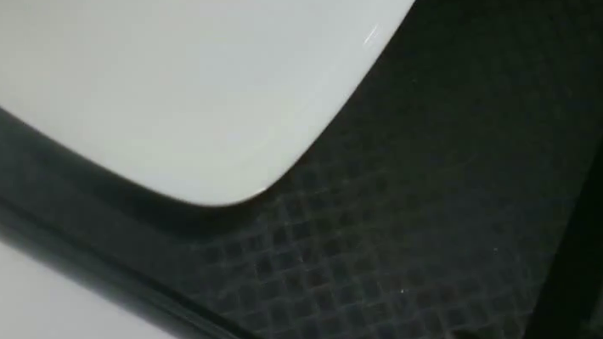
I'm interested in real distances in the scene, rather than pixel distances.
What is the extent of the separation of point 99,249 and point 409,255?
0.434 feet

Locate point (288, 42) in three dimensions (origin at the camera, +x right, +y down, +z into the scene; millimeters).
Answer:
(-6, -59, 359)

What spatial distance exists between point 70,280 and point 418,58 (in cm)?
18.9

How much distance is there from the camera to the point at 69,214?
31.6 centimetres

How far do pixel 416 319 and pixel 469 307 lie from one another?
2.4cm

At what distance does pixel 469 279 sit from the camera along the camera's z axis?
33.9 centimetres

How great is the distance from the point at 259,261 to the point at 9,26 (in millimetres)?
152

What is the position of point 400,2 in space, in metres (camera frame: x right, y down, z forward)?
(0.047, -0.079, 0.372)

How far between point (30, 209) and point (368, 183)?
0.146 meters

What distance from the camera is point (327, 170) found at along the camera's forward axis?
34.3 cm

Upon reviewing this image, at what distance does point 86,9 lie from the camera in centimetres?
34.7

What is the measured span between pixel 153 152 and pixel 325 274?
9.1cm

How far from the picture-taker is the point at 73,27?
343 millimetres

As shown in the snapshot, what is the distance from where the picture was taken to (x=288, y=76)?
13.92 inches

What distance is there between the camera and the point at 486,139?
36.2 centimetres

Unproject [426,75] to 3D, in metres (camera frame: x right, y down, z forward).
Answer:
(0.059, -0.044, 0.368)

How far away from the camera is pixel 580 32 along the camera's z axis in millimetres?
391

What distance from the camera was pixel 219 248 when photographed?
0.323 metres
